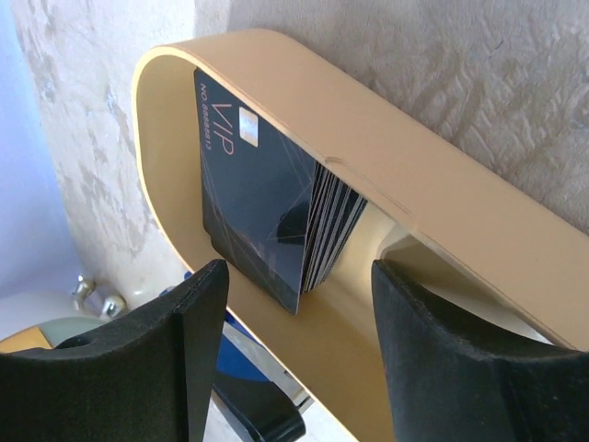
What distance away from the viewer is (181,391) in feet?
0.304

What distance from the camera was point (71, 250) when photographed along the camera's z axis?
64.0 centimetres

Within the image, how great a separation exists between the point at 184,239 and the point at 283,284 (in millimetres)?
54

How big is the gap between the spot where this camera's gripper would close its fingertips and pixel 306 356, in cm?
3.8

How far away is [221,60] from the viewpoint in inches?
4.25

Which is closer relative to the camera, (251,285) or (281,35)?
(281,35)

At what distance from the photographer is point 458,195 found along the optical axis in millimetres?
92

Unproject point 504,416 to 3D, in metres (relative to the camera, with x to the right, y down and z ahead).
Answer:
(0.030, 0.028, 0.056)

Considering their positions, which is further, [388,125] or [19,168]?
[19,168]

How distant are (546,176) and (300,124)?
0.064 meters

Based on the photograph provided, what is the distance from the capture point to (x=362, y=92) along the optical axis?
0.113 m

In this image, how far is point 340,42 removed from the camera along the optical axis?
0.407ft

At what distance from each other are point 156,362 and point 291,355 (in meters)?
0.089

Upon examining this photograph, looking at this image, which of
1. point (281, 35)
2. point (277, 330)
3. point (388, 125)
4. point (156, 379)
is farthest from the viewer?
point (277, 330)

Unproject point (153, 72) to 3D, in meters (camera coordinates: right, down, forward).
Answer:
(-0.045, -0.048, 0.130)

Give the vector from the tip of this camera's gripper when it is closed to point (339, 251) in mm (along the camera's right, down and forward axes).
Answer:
(15, -6, 6)

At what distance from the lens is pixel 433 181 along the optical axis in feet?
0.307

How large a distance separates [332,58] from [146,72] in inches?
2.35

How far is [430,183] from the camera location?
0.093 meters

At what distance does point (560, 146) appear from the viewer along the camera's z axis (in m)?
0.095

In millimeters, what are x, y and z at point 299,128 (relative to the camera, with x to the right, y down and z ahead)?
(1, -22, 95)

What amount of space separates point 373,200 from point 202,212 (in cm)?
10.7

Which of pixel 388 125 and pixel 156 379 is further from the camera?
pixel 388 125

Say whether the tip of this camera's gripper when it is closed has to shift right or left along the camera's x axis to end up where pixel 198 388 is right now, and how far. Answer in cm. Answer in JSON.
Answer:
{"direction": "left", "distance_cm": 2.8}

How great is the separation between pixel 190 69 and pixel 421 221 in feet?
0.305

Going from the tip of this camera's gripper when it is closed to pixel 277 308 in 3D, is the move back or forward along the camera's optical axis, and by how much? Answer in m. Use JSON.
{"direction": "forward", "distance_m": 0.021}

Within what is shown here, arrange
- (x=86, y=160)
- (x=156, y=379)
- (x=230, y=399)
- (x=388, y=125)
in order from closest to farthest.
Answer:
1. (x=156, y=379)
2. (x=388, y=125)
3. (x=230, y=399)
4. (x=86, y=160)
